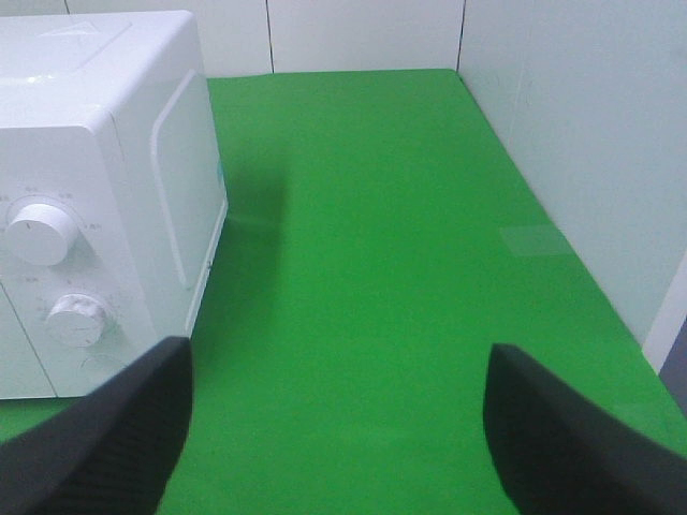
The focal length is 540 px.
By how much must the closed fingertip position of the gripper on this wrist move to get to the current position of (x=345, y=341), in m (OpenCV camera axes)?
(0.001, 0.065, 0.375)

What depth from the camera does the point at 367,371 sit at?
18.41 inches

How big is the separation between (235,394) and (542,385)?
0.39 metres

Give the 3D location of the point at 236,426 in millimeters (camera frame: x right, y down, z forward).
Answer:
(-85, 149, 427)

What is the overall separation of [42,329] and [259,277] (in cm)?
22.2

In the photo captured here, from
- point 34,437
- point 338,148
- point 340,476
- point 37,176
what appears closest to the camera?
point 34,437

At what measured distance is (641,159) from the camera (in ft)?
1.57

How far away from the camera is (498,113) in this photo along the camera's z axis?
32.30 inches

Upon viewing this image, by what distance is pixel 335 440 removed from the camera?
1.363ft

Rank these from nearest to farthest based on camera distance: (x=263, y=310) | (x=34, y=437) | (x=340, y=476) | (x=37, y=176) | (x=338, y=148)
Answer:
(x=34, y=437) → (x=37, y=176) → (x=340, y=476) → (x=263, y=310) → (x=338, y=148)

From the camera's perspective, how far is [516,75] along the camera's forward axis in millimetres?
749

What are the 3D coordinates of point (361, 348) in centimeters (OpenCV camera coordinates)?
(1.6, 10.1, 48.9)

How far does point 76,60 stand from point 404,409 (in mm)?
366

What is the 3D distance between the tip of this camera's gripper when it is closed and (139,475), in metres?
0.05

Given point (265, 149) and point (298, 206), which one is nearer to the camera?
point (298, 206)

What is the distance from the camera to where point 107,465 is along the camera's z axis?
7.0cm

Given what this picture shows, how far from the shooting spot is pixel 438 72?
1.05 m

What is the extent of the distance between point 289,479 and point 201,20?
86.7 cm

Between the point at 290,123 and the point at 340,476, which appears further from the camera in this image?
the point at 290,123

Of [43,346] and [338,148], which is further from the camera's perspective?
[338,148]

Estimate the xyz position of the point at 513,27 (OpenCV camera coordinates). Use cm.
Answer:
(23.6, -29.2, 75.0)

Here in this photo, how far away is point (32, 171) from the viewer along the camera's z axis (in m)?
0.32

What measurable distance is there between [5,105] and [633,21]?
0.50m

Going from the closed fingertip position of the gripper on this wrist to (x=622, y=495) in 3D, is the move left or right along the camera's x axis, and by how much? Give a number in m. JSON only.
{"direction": "right", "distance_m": 0.038}

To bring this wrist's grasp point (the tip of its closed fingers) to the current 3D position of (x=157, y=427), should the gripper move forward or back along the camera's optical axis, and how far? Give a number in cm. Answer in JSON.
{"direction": "back", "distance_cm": 2.8}

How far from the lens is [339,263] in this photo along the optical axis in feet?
1.92

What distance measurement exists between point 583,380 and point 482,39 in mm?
619
